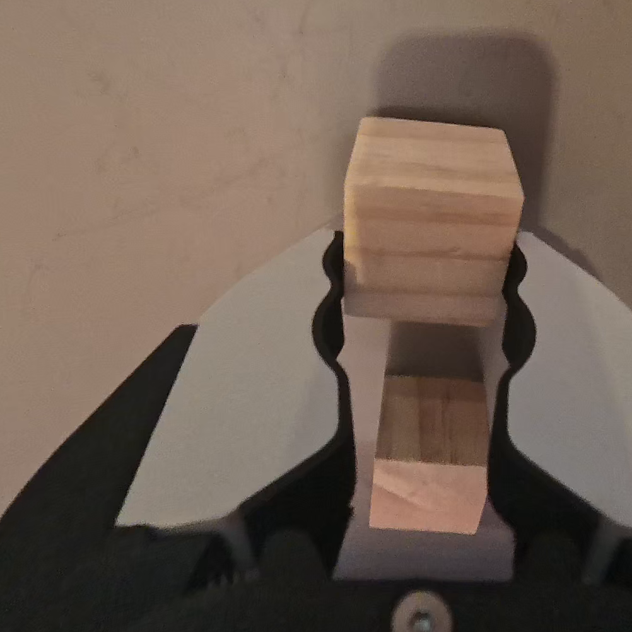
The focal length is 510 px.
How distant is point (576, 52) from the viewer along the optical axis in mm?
114

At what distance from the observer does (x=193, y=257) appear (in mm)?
178

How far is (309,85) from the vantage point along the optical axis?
0.14 meters

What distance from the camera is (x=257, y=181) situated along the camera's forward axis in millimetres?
157

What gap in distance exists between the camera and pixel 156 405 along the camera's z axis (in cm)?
8.5

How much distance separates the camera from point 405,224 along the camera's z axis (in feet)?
0.36

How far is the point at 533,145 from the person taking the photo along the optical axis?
131 mm

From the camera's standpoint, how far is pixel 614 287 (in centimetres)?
15.3
